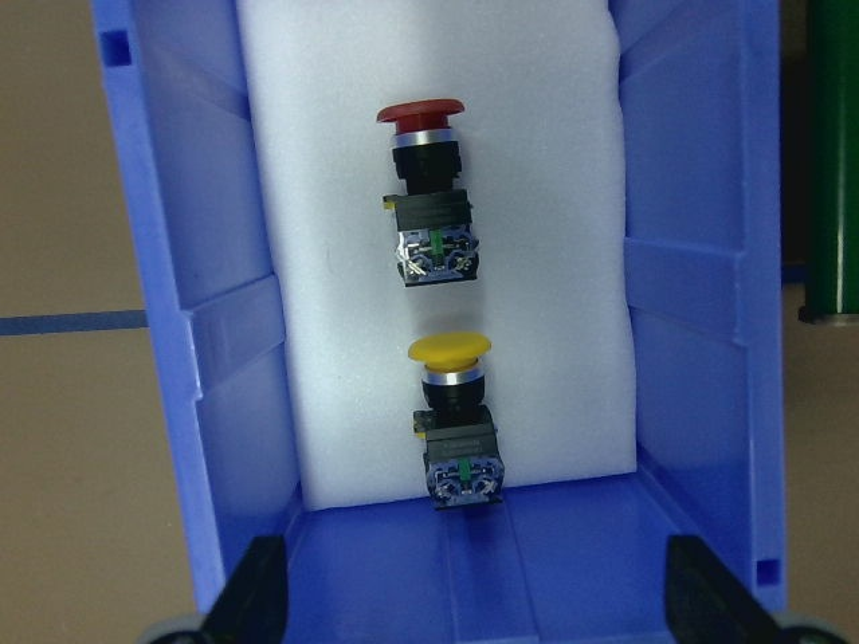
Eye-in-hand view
What planar move lines the claw up with the yellow button, no forward motion? (Unit: m) Count right and down as positive. -0.008, -0.032
What forward distance along the approach axis separates the fingertips from the white foam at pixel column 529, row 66? (Unit: m) 0.142
How much more forward travel do the fingers need to be level with the yellow button? (Unit: m) 0.119
The white foam: how far above or below the gripper axis, as the wrist camera sees it? (Unit: m) Use signs: + is down. -0.160
How should I move, left or right, to get my gripper in line with the white foam? right
